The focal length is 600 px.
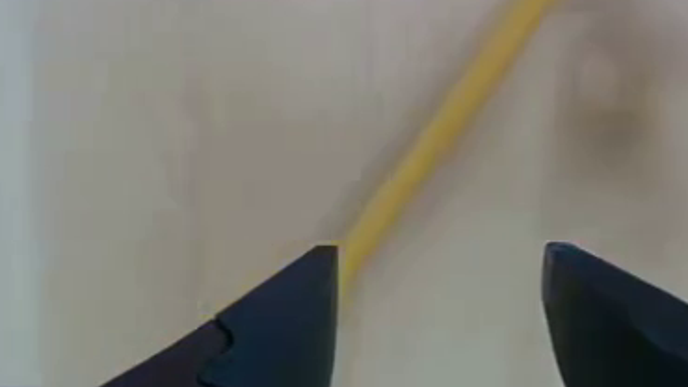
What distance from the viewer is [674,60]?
0.150 meters

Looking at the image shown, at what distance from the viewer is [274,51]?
0.160 metres

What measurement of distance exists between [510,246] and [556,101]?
4.1 cm

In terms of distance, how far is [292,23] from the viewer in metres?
0.158

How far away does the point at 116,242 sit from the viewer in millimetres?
176

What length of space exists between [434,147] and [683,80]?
66mm

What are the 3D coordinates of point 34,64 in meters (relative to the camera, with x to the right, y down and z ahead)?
(-0.086, -0.036, 0.168)

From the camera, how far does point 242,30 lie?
0.525 feet

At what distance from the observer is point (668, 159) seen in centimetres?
15.5

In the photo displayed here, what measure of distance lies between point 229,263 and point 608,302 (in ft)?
0.384

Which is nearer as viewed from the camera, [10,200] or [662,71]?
[662,71]

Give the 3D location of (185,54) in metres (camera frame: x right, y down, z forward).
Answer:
(-0.043, -0.038, 0.163)

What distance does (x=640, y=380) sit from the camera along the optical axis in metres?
0.071

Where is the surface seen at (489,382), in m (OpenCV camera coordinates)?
(0.042, 0.054, 0.173)

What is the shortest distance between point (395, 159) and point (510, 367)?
0.223ft

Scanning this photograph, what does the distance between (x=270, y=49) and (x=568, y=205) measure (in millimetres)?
90

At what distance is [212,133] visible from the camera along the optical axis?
0.546 ft

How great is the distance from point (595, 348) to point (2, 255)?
0.549 feet

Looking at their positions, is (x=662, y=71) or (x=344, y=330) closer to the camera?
(x=662, y=71)

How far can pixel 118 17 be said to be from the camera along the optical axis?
163 millimetres
